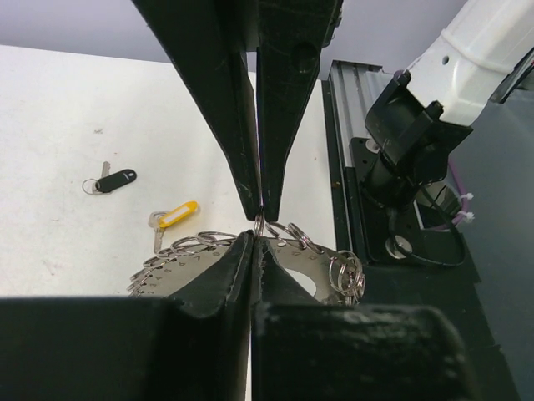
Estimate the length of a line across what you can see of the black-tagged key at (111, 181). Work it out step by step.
Real size ≈ 4.8 cm
Endpoints: (96, 189), (134, 171)
Size in pixels = √((134 − 96)² + (189 − 171)²) = 42 px
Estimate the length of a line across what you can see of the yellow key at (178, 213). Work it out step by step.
Real size ≈ 4.8 cm
Endpoints: (158, 225), (196, 203)
Size in pixels = √((196 − 158)² + (225 − 203)²) = 44 px
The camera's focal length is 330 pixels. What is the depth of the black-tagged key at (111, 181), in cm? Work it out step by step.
Depth = focal length × real size ÷ size in pixels = 330 × 4.8 ÷ 42 = 37.7 cm
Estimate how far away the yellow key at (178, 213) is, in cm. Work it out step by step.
Depth = focal length × real size ÷ size in pixels = 330 × 4.8 ÷ 44 = 36.0 cm
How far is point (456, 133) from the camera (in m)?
0.293
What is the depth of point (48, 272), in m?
0.322
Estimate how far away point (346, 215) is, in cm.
40.2
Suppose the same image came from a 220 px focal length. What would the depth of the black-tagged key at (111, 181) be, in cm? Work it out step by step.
Depth = focal length × real size ÷ size in pixels = 220 × 4.8 ÷ 42 = 25.1 cm
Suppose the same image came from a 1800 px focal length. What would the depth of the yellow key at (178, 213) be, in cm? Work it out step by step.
Depth = focal length × real size ÷ size in pixels = 1800 × 4.8 ÷ 44 = 196.4 cm
